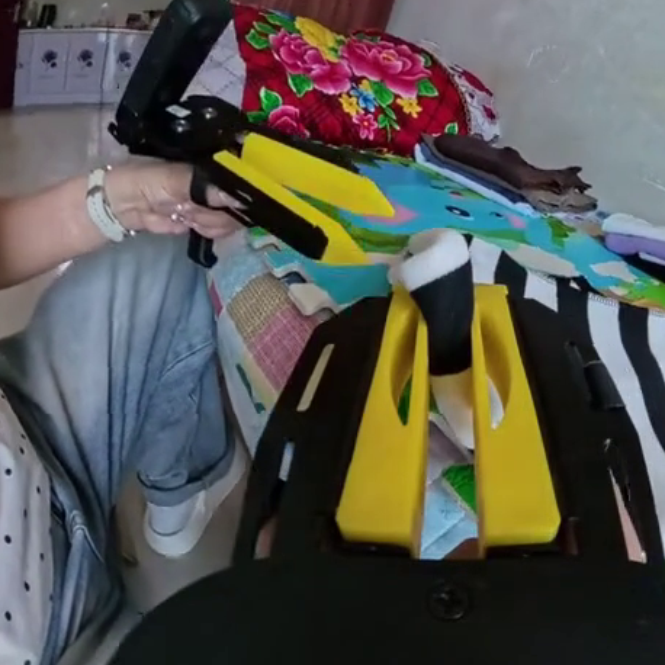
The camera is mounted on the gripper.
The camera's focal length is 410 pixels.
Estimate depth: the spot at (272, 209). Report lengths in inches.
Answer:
About 8.3 in from the camera.
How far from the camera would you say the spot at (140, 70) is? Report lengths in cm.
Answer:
Roughly 20.9 cm from the viewpoint.
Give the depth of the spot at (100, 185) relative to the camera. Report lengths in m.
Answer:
The depth is 0.278 m.
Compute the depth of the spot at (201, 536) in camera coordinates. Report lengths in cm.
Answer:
It's roughly 73.1 cm from the lens.
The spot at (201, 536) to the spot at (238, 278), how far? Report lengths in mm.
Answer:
543 mm
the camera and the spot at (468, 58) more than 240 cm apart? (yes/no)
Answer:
No.
